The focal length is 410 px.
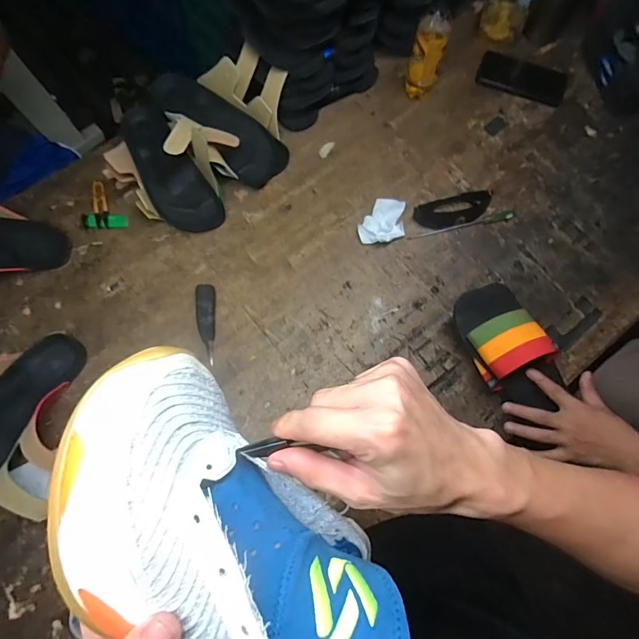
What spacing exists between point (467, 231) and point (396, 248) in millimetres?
133

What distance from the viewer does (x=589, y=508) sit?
0.872ft

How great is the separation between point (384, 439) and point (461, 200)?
2.088 feet

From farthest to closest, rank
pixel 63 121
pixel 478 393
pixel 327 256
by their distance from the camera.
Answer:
1. pixel 63 121
2. pixel 327 256
3. pixel 478 393

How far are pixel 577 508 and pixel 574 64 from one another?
0.953 metres

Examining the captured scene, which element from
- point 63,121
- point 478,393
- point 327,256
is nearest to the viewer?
point 478,393

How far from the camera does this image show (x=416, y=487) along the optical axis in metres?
0.216

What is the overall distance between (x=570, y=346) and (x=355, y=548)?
0.573m

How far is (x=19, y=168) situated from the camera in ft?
2.770

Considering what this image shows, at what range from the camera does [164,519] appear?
198mm

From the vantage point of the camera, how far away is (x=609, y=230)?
734 millimetres

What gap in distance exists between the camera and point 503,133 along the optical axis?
79.1 centimetres

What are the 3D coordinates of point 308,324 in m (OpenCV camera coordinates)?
(-0.018, 0.008, 0.681)

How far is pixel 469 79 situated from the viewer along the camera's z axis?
0.830 m

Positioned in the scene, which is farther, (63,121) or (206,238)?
(63,121)

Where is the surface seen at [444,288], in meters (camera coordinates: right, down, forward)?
(0.216, -0.053, 0.701)

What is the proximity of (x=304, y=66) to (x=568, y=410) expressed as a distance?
68.7cm

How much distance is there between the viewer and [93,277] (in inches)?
27.49

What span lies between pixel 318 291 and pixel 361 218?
158mm

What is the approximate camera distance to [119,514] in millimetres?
193

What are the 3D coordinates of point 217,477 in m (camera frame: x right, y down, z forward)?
(-0.056, 0.087, 0.224)

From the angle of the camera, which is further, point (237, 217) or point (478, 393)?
point (237, 217)
